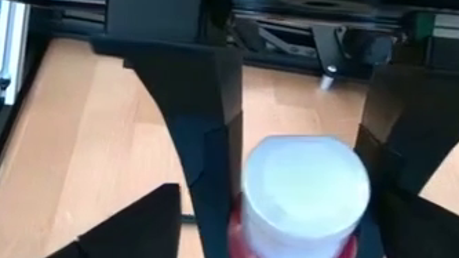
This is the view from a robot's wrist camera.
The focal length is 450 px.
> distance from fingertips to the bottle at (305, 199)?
0.9 inches
